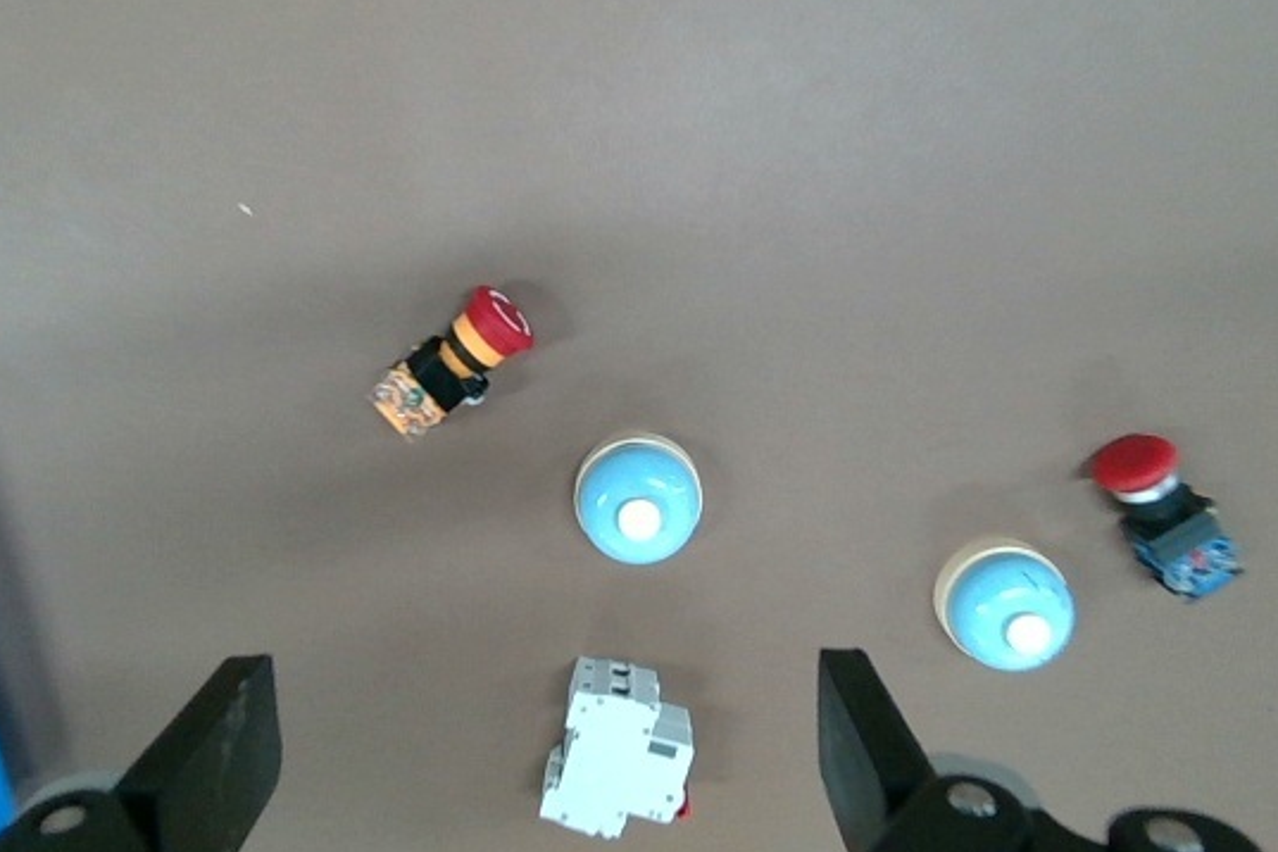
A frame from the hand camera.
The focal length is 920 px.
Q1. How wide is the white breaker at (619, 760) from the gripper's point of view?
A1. Probably around 63 millimeters.

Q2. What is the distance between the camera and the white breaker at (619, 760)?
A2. About 458 millimeters from the camera.

